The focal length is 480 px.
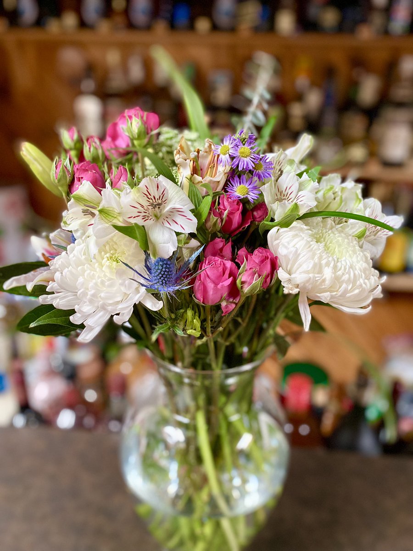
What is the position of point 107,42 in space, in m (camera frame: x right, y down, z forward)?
(-0.40, -0.94, 1.92)

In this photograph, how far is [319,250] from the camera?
1.26 ft

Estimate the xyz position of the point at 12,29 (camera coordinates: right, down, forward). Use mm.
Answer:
(-735, -930, 1800)

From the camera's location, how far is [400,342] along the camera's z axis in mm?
2152

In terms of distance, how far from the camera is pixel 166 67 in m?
0.64

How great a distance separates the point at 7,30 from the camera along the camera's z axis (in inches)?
70.6

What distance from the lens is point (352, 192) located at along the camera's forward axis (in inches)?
17.7

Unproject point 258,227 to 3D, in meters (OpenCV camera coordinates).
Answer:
(0.05, -0.05, 0.44)

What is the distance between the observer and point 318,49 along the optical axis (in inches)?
77.0

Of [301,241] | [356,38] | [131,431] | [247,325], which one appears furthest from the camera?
[356,38]

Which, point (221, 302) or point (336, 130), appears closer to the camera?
point (221, 302)

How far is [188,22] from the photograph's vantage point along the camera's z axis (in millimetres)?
1846

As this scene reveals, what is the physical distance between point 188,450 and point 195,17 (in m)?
1.76

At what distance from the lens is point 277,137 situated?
201 centimetres

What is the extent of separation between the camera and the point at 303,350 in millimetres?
2102

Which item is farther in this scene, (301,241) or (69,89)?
(69,89)

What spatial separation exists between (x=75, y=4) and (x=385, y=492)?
1954 millimetres

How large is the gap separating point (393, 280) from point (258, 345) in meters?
1.80

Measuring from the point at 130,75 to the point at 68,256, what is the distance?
1.78 meters

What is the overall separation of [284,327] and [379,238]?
15 cm

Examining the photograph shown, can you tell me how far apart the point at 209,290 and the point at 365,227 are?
0.16 meters

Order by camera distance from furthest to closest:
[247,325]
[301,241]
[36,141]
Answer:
[36,141]
[247,325]
[301,241]

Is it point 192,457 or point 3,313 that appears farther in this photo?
point 3,313
